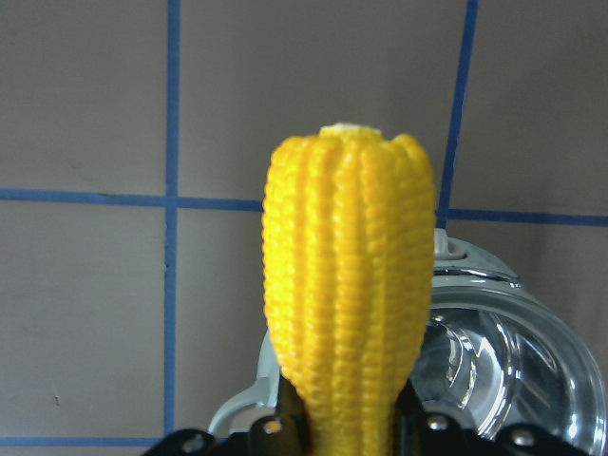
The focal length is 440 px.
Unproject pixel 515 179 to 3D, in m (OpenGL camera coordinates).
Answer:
(0.187, 0.043, -0.396)

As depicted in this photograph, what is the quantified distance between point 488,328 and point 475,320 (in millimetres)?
14

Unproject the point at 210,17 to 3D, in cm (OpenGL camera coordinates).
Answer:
(-7.7, 16.6, -34.7)

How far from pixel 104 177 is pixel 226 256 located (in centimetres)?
12.1

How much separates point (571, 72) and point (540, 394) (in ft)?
0.892

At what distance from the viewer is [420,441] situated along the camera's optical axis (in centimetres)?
10.6

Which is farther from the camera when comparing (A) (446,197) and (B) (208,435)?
(A) (446,197)

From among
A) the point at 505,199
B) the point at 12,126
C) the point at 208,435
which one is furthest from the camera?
the point at 505,199

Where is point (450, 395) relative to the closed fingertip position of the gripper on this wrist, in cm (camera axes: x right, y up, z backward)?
(11.7, -9.4, -23.7)

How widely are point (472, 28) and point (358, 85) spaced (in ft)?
0.346

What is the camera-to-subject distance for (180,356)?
0.408 m

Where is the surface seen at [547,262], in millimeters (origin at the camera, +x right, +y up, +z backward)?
(227, -34, -417)

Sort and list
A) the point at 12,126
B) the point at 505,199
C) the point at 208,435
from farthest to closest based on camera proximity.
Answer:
the point at 505,199, the point at 12,126, the point at 208,435

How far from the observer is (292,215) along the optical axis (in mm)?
121

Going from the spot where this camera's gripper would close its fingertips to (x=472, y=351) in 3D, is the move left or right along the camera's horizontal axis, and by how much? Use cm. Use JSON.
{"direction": "right", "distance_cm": 13.2}

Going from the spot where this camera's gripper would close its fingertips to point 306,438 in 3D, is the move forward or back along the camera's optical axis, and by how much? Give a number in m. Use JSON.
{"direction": "back", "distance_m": 0.032}

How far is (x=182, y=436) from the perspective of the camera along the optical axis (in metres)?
0.106

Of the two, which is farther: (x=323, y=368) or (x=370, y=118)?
(x=370, y=118)

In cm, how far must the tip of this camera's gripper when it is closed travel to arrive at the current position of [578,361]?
21.4

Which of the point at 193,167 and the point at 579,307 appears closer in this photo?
the point at 193,167

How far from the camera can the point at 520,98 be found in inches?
14.99

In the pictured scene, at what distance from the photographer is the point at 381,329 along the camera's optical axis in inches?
4.81

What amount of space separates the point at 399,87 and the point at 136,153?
0.227 m

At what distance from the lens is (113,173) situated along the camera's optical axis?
0.368 meters

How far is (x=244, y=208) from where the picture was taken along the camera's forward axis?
38.3cm

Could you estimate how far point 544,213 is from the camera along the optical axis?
406 mm

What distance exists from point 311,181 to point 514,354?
317mm
